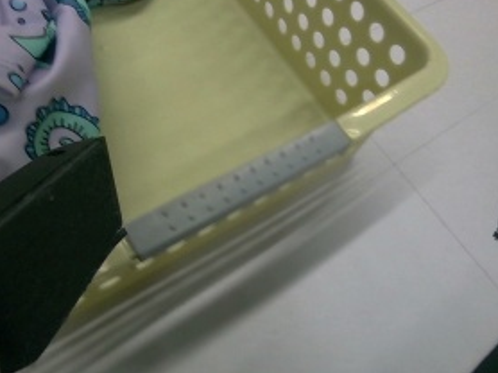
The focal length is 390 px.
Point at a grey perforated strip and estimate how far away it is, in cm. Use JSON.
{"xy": [181, 217], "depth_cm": 11.2}
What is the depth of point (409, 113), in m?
0.253
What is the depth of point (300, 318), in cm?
18.5
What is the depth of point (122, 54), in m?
0.230
